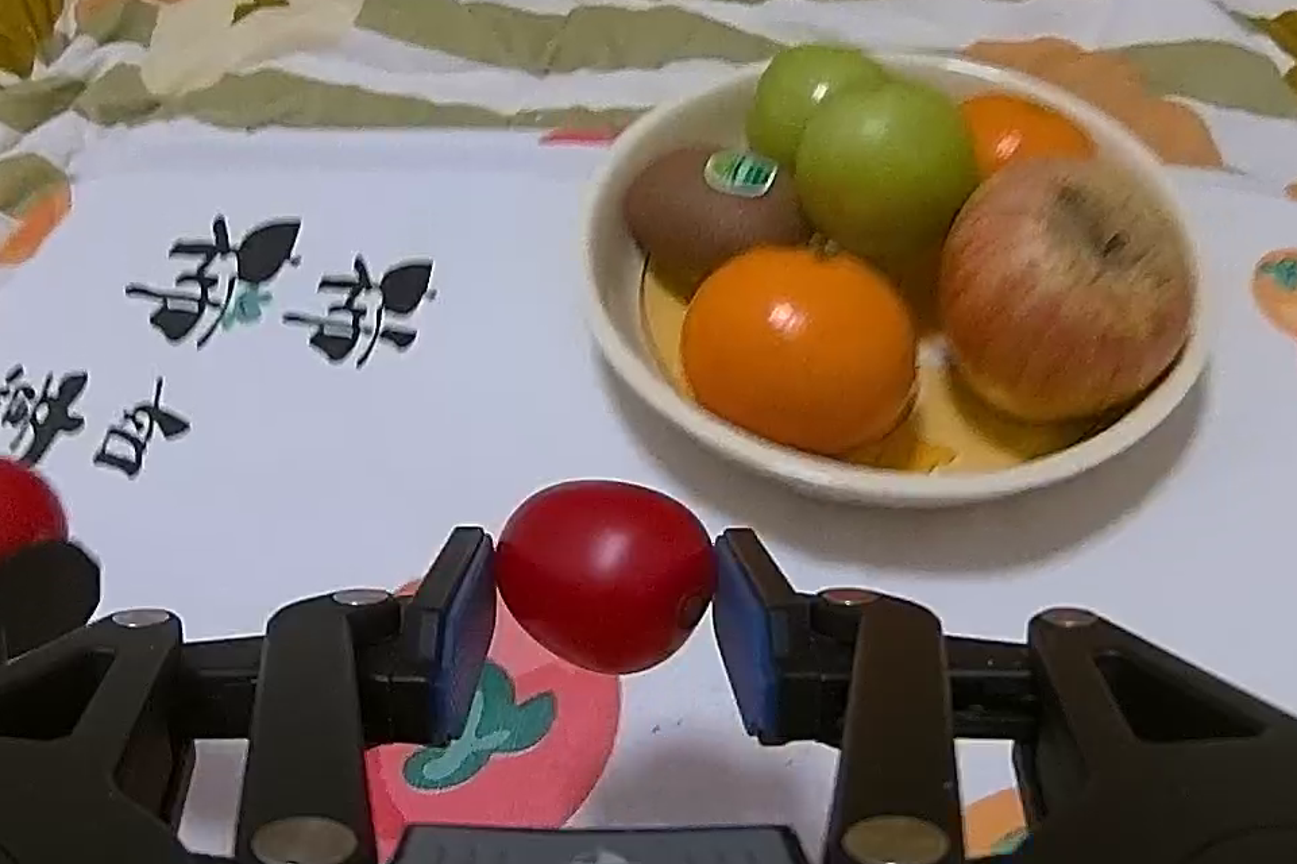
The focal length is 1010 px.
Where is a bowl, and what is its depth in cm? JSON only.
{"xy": [614, 290], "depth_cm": 30.6}
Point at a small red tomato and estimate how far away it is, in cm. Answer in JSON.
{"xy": [606, 570], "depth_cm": 13.3}
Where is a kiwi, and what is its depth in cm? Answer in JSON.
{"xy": [703, 204], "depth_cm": 29.7}
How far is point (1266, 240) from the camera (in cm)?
31.5
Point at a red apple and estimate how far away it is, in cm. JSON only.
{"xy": [1064, 266], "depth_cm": 22.7}
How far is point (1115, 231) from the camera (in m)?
0.23
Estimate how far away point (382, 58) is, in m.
0.83
